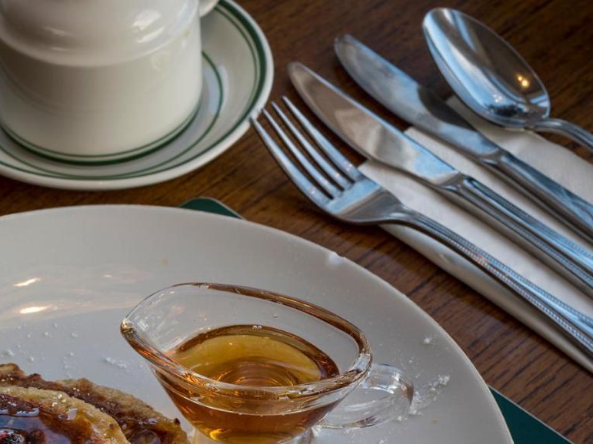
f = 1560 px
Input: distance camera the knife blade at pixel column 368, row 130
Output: 0.625 meters
